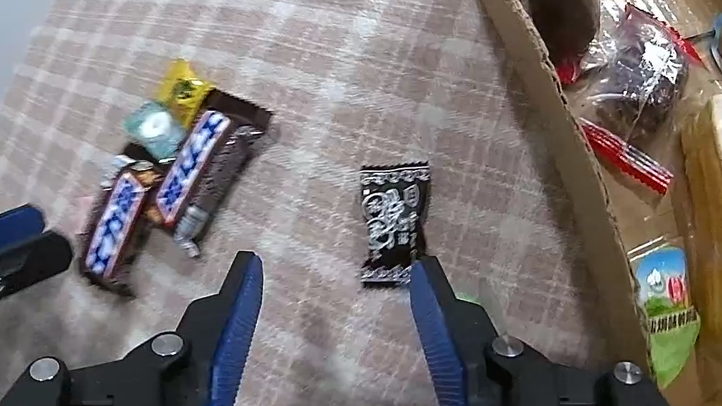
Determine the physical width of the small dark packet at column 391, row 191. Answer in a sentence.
The physical width of the small dark packet at column 391, row 191 comes out to 22 mm.
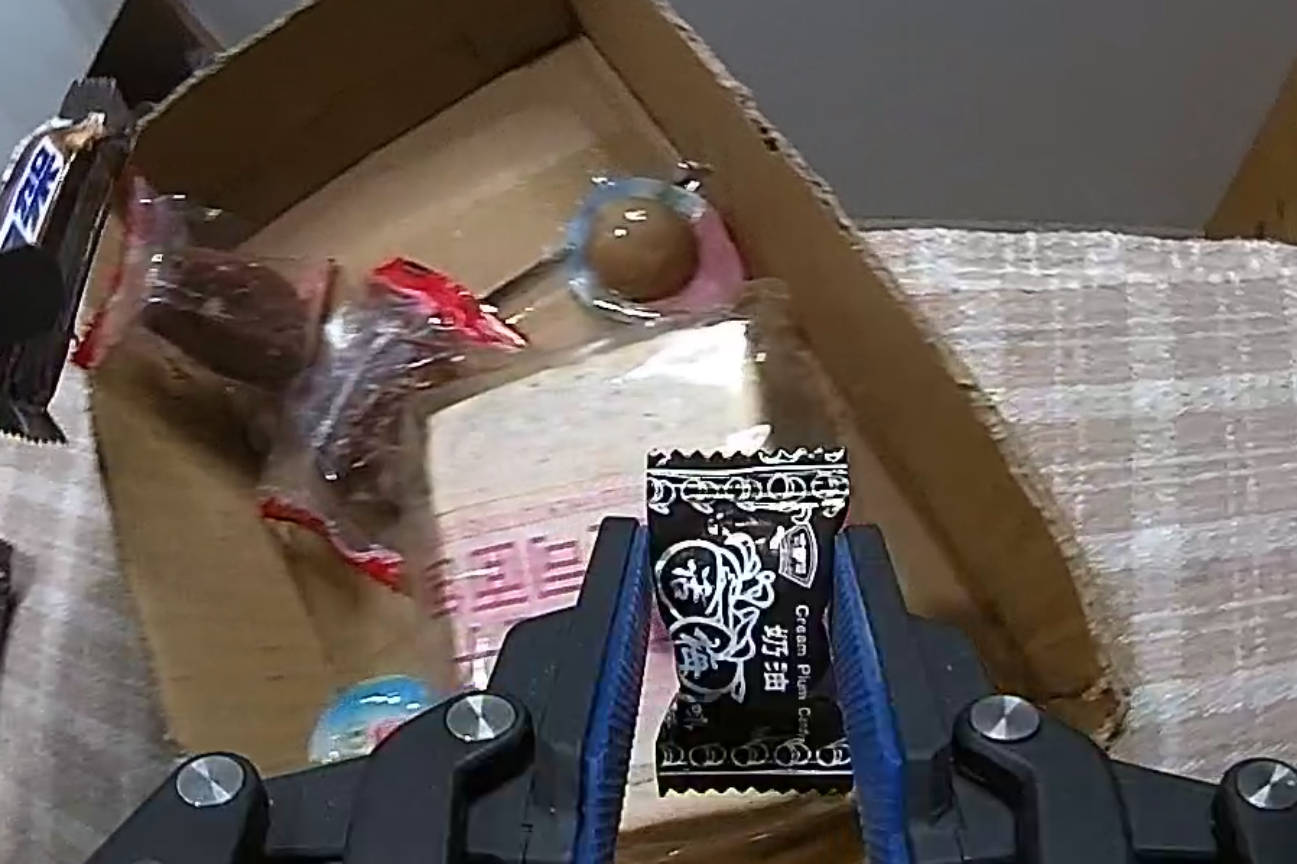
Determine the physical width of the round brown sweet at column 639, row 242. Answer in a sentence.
The physical width of the round brown sweet at column 639, row 242 comes out to 30 mm.
